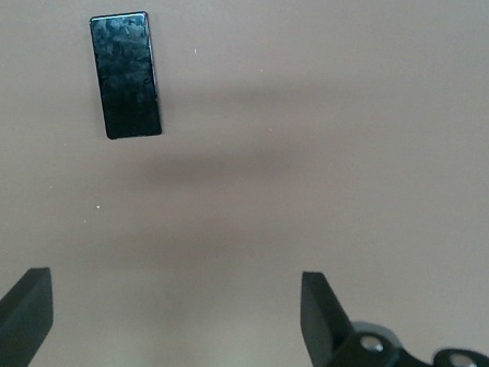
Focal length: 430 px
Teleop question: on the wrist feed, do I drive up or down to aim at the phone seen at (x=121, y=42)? up
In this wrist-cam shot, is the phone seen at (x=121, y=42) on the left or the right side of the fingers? left
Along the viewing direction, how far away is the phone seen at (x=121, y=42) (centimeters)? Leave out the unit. 53.0
